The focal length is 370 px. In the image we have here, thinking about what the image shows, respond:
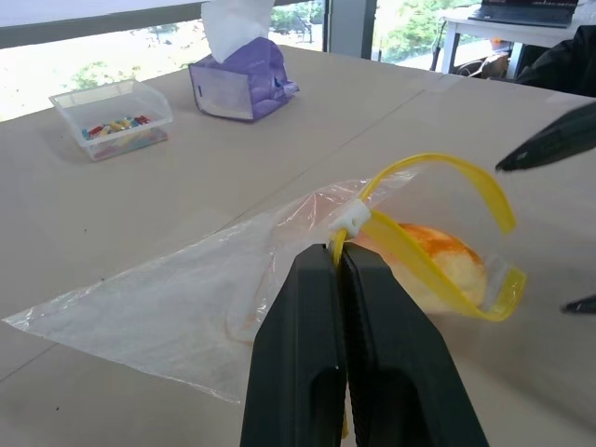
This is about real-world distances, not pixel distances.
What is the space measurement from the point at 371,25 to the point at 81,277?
121.4cm

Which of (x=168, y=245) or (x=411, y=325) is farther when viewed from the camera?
(x=168, y=245)

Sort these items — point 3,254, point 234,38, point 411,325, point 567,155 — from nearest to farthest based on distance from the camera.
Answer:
point 411,325, point 567,155, point 3,254, point 234,38

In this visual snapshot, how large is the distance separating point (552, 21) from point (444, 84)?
2.011 feet

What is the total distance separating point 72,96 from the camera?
405mm

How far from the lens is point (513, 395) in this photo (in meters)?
0.17

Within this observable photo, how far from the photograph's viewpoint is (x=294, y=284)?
74 mm

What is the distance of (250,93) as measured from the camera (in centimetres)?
40.6

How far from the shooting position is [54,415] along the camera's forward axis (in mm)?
167

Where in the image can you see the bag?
(214, 306)

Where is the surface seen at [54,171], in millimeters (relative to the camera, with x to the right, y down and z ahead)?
(-237, -52, 352)

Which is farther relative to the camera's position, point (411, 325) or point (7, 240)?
point (7, 240)

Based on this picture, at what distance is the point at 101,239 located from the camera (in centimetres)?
26.8

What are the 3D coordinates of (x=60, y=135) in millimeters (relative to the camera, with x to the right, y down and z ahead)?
(-273, -103, 415)

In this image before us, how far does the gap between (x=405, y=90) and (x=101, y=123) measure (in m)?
0.39

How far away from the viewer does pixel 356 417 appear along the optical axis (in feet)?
0.23

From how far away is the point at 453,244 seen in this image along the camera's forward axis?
0.19 m

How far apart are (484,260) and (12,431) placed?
0.27 m
